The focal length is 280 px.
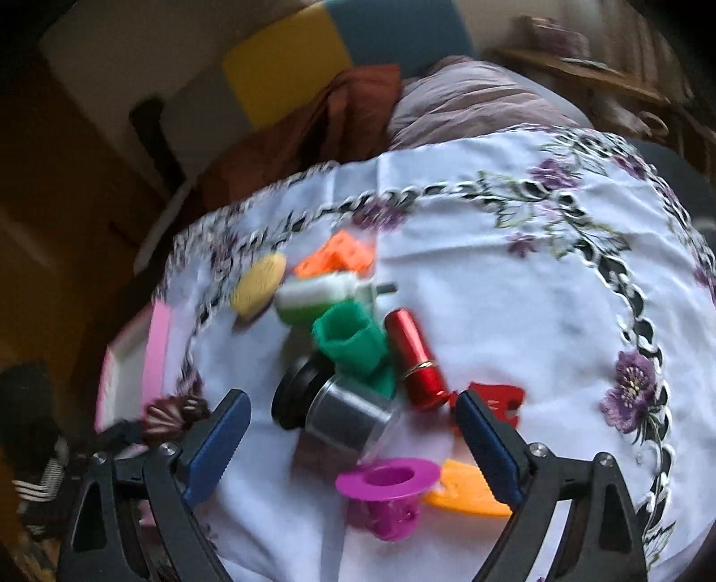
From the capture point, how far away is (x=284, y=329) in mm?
237

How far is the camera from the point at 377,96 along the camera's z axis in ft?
1.424

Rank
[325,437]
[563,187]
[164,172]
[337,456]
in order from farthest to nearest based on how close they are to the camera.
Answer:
[164,172], [563,187], [337,456], [325,437]

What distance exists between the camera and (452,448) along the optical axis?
5.65 inches

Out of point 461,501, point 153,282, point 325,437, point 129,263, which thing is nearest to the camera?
point 461,501

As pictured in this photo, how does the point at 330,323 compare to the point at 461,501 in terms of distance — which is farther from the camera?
the point at 330,323

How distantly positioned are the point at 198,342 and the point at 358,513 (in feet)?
0.787

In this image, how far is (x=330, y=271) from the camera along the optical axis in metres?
0.237

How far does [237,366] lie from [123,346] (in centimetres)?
30.5

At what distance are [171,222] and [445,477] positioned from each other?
1.035 metres

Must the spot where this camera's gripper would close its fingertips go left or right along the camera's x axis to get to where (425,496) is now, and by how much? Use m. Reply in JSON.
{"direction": "right", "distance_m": 0.038}

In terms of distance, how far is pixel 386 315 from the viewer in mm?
208

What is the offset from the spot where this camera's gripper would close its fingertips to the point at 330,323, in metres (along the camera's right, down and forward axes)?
(-0.014, -0.030, 0.031)

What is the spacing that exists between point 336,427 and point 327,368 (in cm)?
3.6

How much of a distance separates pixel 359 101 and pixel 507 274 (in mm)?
480

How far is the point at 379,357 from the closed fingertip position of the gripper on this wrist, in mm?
48

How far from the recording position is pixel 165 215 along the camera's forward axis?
2.489ft

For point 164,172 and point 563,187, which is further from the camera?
point 164,172

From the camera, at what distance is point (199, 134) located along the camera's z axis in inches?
27.88

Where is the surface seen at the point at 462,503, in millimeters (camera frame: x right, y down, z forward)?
(55, 96, 106)

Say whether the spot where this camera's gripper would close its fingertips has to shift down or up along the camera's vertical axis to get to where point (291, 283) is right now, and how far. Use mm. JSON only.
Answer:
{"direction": "up", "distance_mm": 57}

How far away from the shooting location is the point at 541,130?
0.830 feet

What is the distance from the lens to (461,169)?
26.2cm

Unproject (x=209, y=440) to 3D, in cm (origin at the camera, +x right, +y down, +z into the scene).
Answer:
(-4.9, 4.4, 7.8)

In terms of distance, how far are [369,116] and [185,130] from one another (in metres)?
0.739

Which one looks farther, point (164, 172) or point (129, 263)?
point (129, 263)

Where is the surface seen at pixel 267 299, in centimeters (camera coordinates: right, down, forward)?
(-8.0, -1.3, 25.2)
